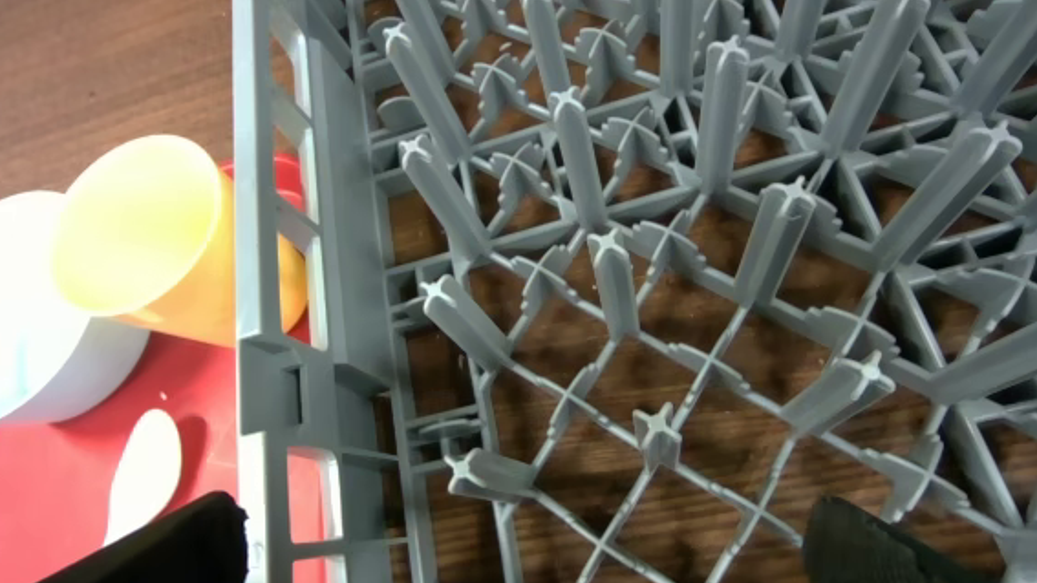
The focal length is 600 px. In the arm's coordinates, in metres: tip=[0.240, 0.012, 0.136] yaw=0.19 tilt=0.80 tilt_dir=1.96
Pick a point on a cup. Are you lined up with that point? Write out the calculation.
Cup: at (145, 254)
Going straight down, the gripper lands at: (599, 523)
Offset right in the image ≈ -0.190 m
Offset up in the image ≈ 0.109 m
Image right, in the arm's axes = (cos(yaw), sin(yaw)) = (cos(0.19), sin(0.19)) = (0.982, 0.189)
Image up, in the arm's axes = (-sin(yaw), cos(yaw)) = (-0.189, 0.982)
Move = offset right · image right + offset up · image up = -0.190 · (0.982, 0.189) + 0.109 · (-0.189, 0.982) = (-0.207, 0.071) m
Target = tip + move = (0.240, 0.012) + (-0.207, 0.071) = (0.033, 0.083) m
Length of the move = √((-0.207)² + 0.071²) = 0.219 m
Lined up (within 0.02 m)? 0.219 ≥ 0.02, so no
